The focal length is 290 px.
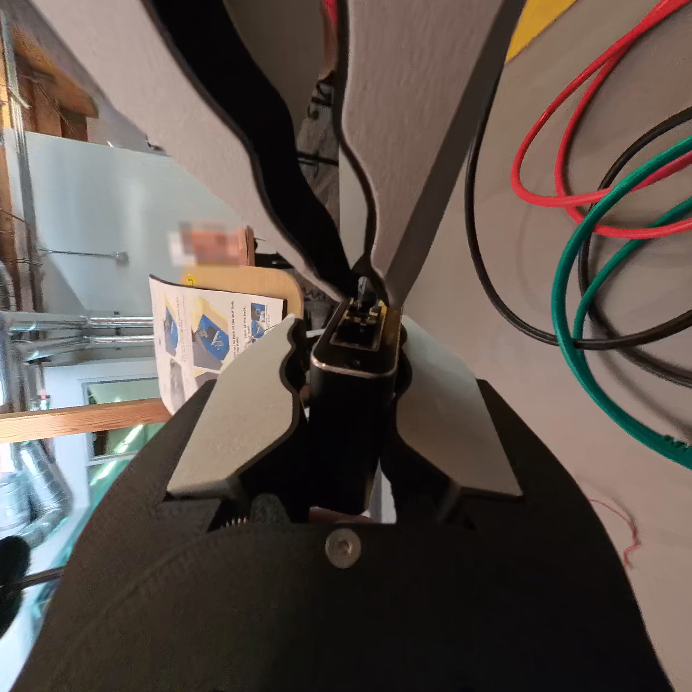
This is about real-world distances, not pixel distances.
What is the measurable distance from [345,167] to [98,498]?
479.4cm

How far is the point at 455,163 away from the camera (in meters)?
0.048

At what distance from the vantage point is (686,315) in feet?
0.502

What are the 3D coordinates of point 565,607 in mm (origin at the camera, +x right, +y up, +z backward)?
(33, -39, -43)

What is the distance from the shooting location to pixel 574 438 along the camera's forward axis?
240mm

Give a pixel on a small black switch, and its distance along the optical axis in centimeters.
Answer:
(351, 393), 7.2 centimeters

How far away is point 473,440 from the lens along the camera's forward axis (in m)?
0.072

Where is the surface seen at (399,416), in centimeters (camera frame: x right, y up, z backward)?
(1.4, -1.9, -7.8)

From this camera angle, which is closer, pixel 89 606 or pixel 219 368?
pixel 89 606

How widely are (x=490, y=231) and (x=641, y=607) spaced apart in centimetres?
32.5

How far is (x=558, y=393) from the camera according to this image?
249 millimetres

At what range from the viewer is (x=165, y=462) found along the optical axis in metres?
0.067

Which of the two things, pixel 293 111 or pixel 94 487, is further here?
pixel 94 487

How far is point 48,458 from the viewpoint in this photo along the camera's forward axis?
2.866 metres

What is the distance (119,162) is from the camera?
3.714m

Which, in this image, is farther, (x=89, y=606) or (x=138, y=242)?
(x=138, y=242)

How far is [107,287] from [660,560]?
4.941 meters

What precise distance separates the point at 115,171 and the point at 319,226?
5169mm
